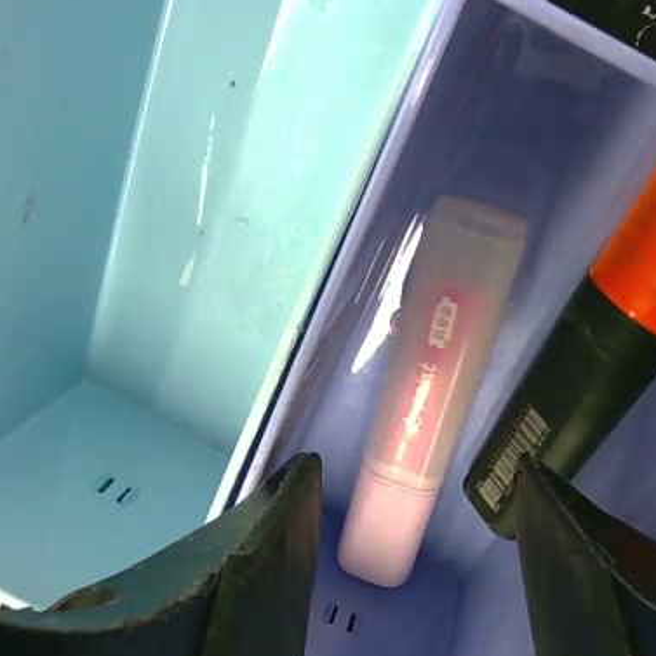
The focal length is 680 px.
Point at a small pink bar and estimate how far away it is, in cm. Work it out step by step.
Pixel: (425, 394)
Edge pixels: (387, 379), (468, 406)
Span in pixels = sqrt((468 - 387)^2 + (406 - 379)^2) = 85 px
Actual span: about 2.2 cm
Depth = focal length * actual span / span in pixels = 680 * 2.2 / 85 = 17.6 cm
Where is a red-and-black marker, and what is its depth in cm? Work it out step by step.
Pixel: (625, 333)
Edge pixels: (562, 317), (650, 381)
Span in pixels = sqrt((650 - 562)^2 + (381 - 317)^2) = 109 px
Actual span: about 2.5 cm
Depth = focal length * actual span / span in pixels = 680 * 2.5 / 109 = 15.6 cm
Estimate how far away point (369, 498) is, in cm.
19.2
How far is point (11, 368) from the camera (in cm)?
17.6
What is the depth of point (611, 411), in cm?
16.0
